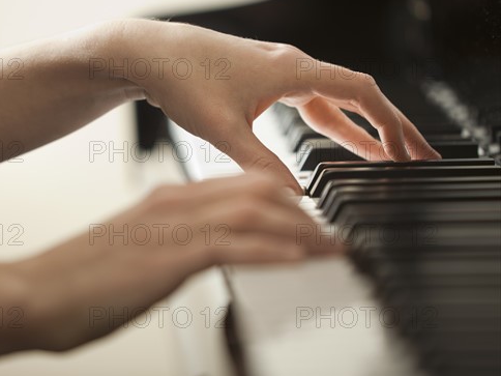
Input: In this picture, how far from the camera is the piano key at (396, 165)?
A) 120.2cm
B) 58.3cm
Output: B
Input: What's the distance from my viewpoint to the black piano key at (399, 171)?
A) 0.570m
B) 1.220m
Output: A
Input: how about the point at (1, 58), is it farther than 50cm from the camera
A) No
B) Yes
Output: B
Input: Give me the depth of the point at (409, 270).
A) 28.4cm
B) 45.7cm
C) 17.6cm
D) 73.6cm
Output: B
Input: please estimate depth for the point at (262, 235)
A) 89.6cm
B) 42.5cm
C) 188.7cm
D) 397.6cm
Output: B
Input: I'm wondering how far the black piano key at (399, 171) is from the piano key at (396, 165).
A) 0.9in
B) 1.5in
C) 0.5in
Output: C
